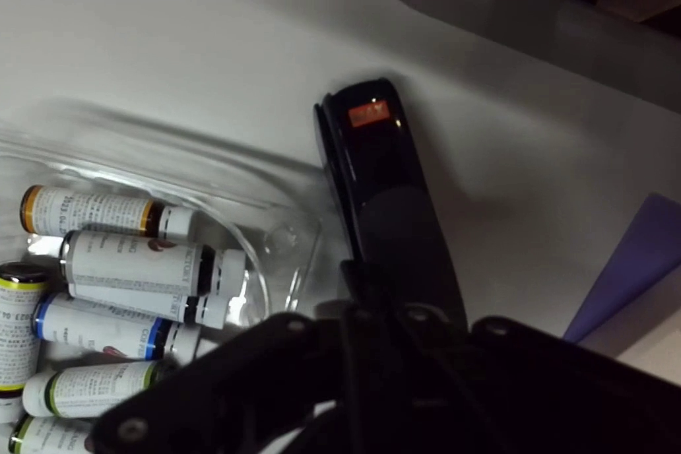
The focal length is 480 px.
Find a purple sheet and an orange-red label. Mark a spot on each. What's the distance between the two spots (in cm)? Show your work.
Purple sheet: pixel (640, 264), depth: about 24.0 cm
Orange-red label: pixel (369, 113), depth: about 18.7 cm
Offset across the image: about 15.7 cm
Depth offset = 24.0 - 18.7 = 5.3 cm
Straight-line distance = sqrt(offset across the image^2 + depth offset^2) = sqrt(15.7^2 + 5.3^2) = 16.6 cm
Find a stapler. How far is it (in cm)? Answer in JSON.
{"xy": [373, 165], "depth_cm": 18.6}
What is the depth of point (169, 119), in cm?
23.8
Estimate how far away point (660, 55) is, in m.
0.226
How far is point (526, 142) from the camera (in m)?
0.234
